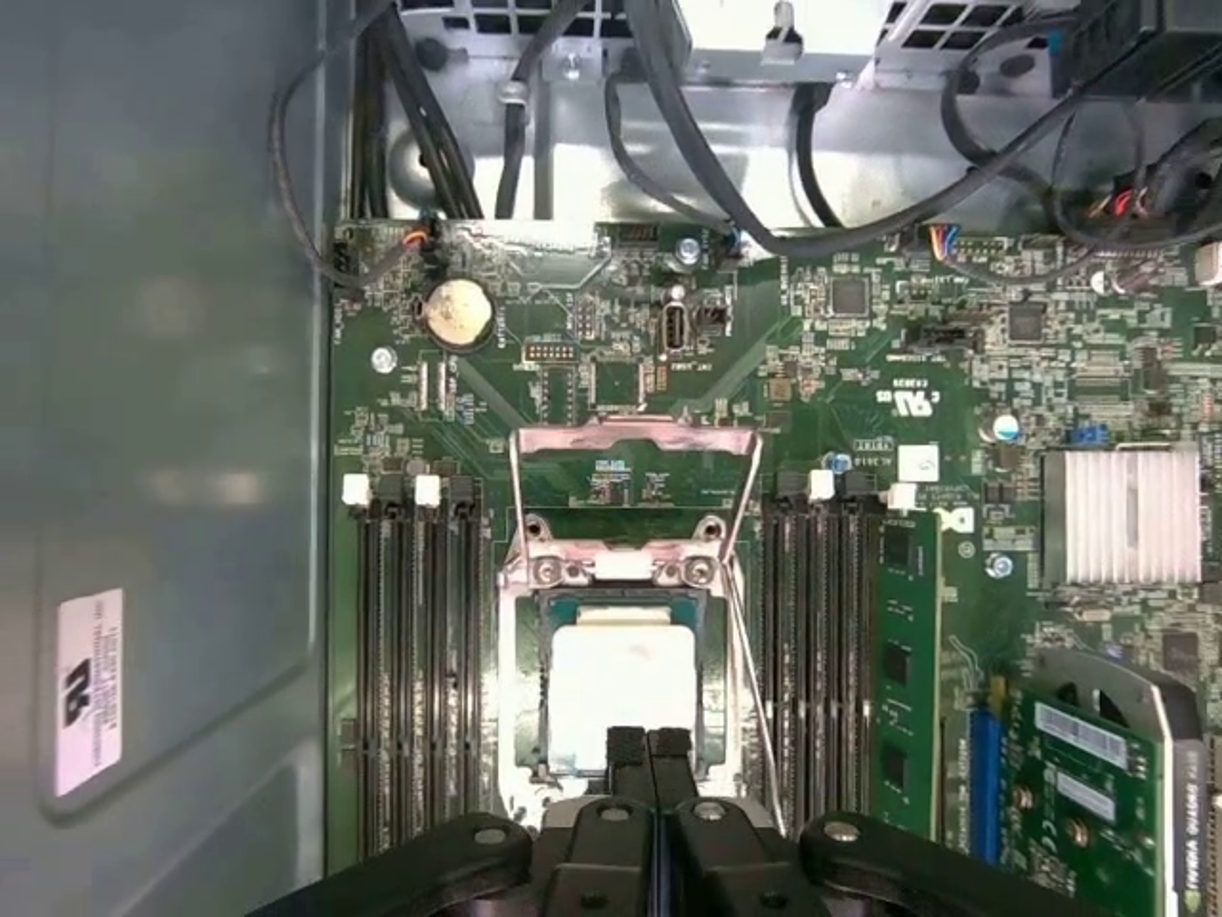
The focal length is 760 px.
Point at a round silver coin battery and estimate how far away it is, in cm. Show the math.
Pixel: (459, 310)
Edge pixels: (434, 288), (483, 337)
Size in pixels = √((483 - 434)² + (337 - 288)²) = 69 px
Real size ≈ 2.1 cm
Depth = focal length · real size / size in pixels = 760 · 2.1 / 69 = 23.1 cm
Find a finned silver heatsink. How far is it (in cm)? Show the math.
Pixel: (1123, 512)
Edge pixels: (1047, 515), (1200, 515)
Size in pixels = 1200 - 1047 = 153 px
Real size ≈ 4.7 cm
Depth = focal length · real size / size in pixels = 760 · 4.7 / 153 = 23.3 cm
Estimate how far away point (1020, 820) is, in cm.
21.8
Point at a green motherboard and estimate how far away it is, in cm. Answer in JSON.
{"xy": [821, 384], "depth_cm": 24.0}
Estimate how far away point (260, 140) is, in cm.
18.6
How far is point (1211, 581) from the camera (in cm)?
24.3
